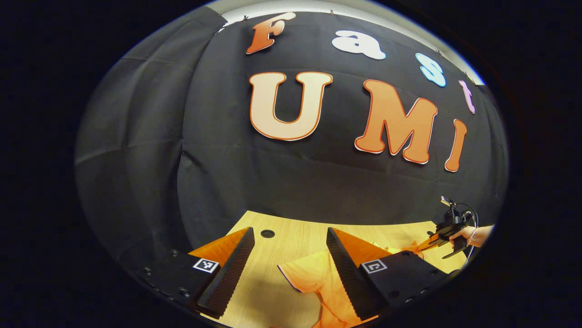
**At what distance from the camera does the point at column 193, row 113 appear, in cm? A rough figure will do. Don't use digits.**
Forty-seven centimetres

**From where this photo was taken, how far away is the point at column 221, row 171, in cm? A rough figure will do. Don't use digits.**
Fifty-seven centimetres

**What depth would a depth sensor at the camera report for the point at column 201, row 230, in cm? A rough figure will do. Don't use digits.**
Fifty-seven centimetres

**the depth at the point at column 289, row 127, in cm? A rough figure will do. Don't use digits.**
Fifty-two centimetres

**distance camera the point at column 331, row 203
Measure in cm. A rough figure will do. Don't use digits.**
Fifty-nine centimetres

